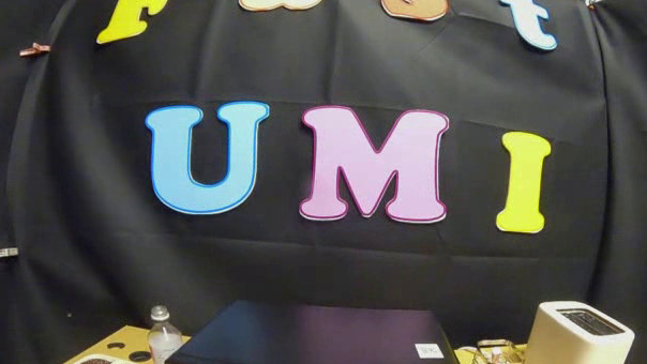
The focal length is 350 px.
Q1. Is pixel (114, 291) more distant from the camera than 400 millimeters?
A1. yep

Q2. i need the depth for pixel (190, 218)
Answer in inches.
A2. approximately 33 inches

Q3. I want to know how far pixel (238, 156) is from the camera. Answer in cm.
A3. approximately 86 centimeters

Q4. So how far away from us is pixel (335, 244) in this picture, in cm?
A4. approximately 84 centimeters

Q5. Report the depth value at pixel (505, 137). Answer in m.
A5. approximately 0.88 meters

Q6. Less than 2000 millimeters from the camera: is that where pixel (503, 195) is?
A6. yep

